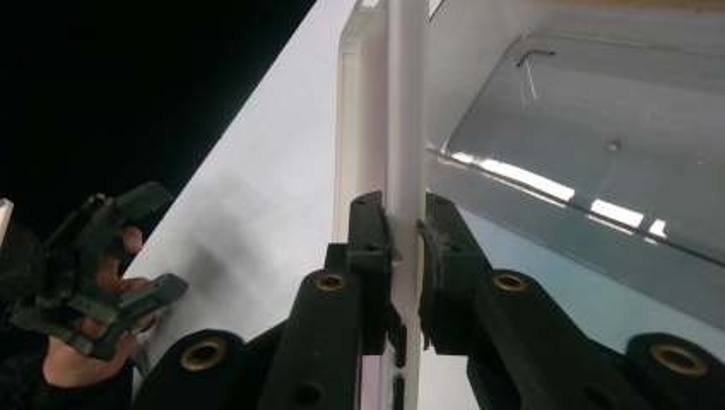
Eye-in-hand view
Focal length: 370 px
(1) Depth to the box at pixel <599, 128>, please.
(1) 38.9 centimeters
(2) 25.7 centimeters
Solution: (2) 25.7 centimeters
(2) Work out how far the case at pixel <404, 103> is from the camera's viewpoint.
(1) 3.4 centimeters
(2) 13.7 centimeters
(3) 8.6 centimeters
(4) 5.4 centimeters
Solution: (3) 8.6 centimeters
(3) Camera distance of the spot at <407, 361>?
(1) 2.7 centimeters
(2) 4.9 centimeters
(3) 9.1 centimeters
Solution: (3) 9.1 centimeters
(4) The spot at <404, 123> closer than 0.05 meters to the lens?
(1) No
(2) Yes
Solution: (1) No
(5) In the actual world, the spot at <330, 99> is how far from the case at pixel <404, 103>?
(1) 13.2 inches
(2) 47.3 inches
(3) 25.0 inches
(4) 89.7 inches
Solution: (1) 13.2 inches
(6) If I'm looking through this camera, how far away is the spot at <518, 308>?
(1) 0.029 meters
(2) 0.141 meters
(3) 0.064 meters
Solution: (3) 0.064 meters
